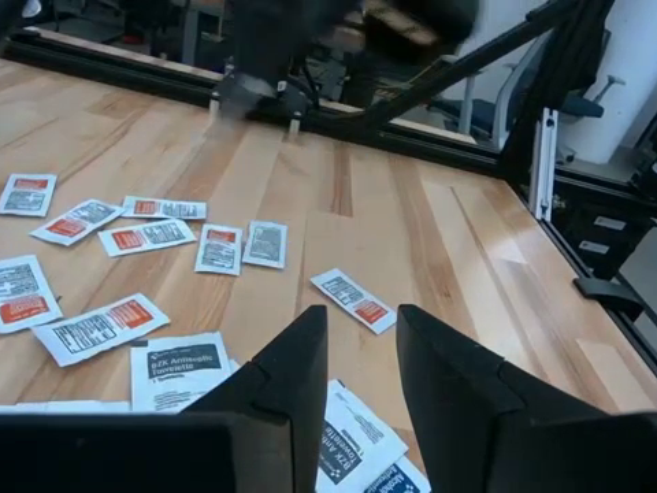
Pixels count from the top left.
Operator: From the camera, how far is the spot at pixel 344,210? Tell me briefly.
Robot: The spot at pixel 344,210 lies at roughly 431 millimeters from the camera.
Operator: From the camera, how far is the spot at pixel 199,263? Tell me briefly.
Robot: The spot at pixel 199,263 lies at roughly 308 millimeters from the camera.
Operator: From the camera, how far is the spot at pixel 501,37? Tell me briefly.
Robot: The spot at pixel 501,37 lies at roughly 530 millimeters from the camera.
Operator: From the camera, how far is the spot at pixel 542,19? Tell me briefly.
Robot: The spot at pixel 542,19 lies at roughly 519 millimeters from the camera.
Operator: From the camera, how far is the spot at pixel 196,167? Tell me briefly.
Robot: The spot at pixel 196,167 lies at roughly 433 millimeters from the camera.
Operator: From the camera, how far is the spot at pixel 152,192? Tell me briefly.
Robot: The spot at pixel 152,192 lies at roughly 374 millimeters from the camera.
